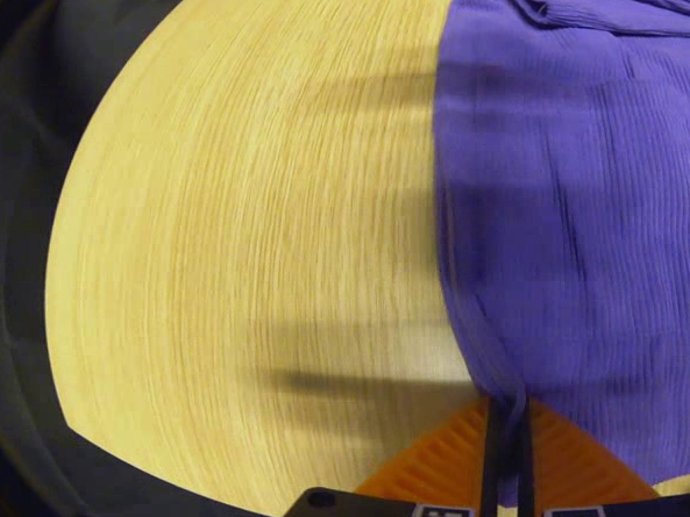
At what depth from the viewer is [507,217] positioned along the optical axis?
15.2cm

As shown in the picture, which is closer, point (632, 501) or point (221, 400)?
point (632, 501)

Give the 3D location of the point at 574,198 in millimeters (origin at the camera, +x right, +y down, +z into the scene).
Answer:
(99, -32, 139)

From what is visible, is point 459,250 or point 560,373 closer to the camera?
point 560,373

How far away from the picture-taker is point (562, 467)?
0.081 m

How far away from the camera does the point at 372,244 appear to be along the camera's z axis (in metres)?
0.171

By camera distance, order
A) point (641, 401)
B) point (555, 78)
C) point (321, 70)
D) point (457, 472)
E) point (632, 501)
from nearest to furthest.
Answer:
point (632, 501) < point (457, 472) < point (641, 401) < point (555, 78) < point (321, 70)

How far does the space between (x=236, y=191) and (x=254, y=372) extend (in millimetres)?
107

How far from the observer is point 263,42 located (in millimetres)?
235

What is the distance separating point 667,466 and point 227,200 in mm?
276

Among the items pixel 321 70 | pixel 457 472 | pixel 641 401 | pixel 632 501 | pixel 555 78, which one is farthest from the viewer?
pixel 321 70

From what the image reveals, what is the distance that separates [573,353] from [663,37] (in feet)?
0.821

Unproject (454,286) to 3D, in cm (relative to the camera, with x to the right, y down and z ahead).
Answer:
(4.8, 1.4, 15.9)

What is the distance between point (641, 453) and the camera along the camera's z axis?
4.18 inches

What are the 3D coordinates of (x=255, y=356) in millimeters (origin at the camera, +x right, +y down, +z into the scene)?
(-50, 54, 185)

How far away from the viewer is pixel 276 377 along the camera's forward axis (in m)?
0.179

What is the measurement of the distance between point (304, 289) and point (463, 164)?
0.102 meters

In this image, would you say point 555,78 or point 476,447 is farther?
point 555,78

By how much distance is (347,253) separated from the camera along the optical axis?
175 mm

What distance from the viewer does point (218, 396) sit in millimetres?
192

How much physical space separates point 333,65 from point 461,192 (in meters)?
0.127

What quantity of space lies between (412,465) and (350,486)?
0.083m

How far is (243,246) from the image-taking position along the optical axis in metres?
0.196
